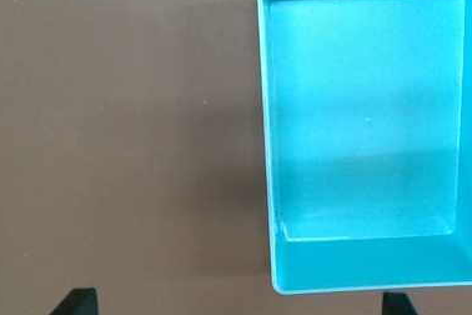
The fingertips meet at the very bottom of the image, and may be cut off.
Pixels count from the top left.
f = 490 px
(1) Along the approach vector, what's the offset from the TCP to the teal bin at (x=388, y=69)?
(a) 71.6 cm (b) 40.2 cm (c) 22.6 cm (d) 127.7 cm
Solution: b
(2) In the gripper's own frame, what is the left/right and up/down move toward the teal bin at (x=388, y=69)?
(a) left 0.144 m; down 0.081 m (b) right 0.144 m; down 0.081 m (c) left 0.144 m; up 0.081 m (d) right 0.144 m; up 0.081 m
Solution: d
